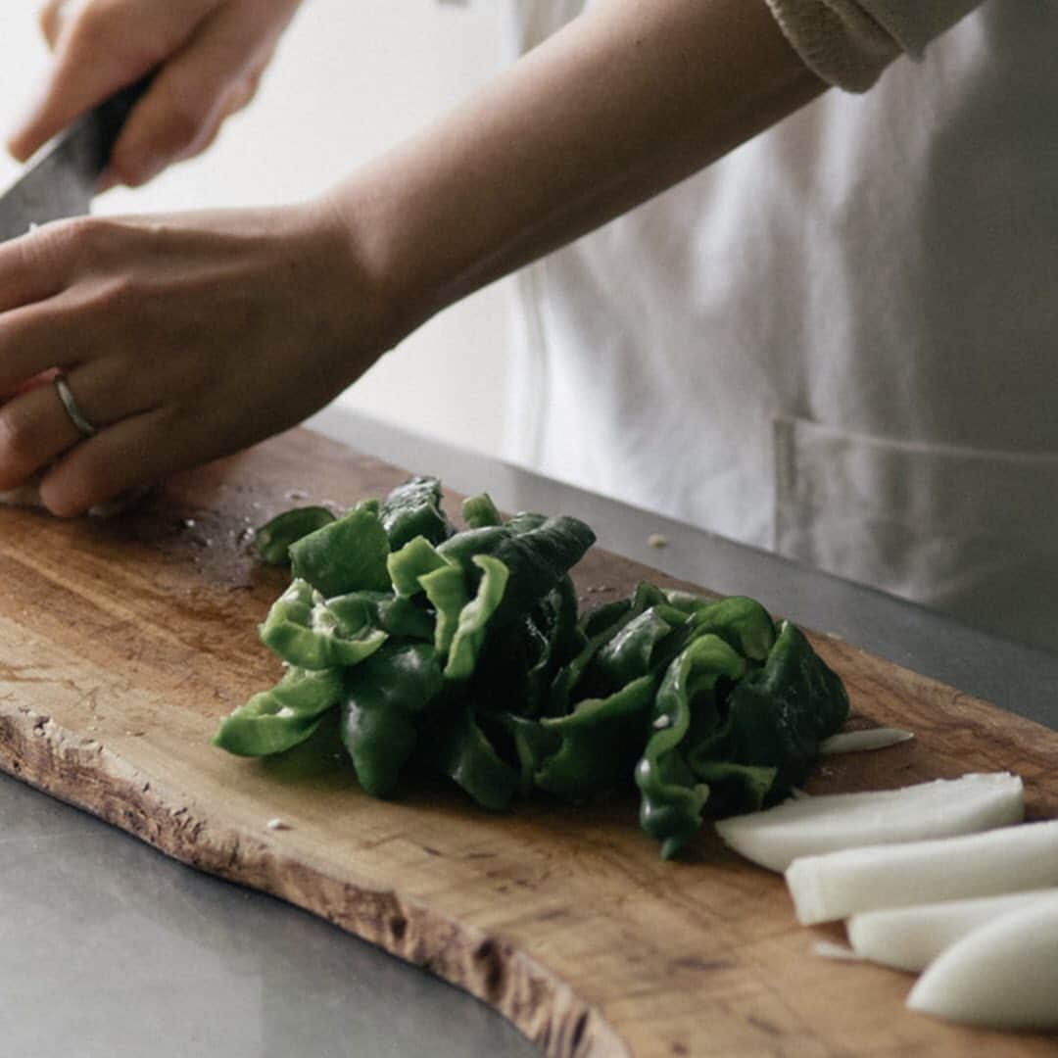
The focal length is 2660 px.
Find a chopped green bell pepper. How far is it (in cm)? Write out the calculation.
Location: (288, 532)
Edges: (257, 553), (326, 507)
Apparent size = sqrt((326 - 257)**2 + (553 - 507)**2) = 83 px
Physical size ~ 2.4 cm
Depth = focal length * physical size / apparent size = 2660 * 2.4 / 83 = 76.9 cm
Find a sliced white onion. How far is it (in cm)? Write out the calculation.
Location: (873, 818)
Edges: (725, 841), (1021, 794)
Apparent size = sqrt((1021 - 725)**2 + (841 - 794)**2) = 300 px
Physical size ~ 6.9 cm
Depth = focal length * physical size / apparent size = 2660 * 6.9 / 300 = 61.2 cm
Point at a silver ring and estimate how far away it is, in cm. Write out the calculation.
Location: (73, 408)
Edges: (55, 375), (90, 436)
Apparent size = sqrt((90 - 55)**2 + (436 - 375)**2) = 70 px
Physical size ~ 2.0 cm
Depth = focal length * physical size / apparent size = 2660 * 2.0 / 70 = 76.0 cm
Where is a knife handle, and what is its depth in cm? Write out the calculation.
Location: (115, 117)
Edges: (95, 160), (156, 68)
Apparent size = sqrt((156 - 95)**2 + (160 - 68)**2) = 110 px
Physical size ~ 3.8 cm
Depth = focal length * physical size / apparent size = 2660 * 3.8 / 110 = 91.9 cm
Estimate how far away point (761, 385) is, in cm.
88.3
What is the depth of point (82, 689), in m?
0.68
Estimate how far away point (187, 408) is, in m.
0.77
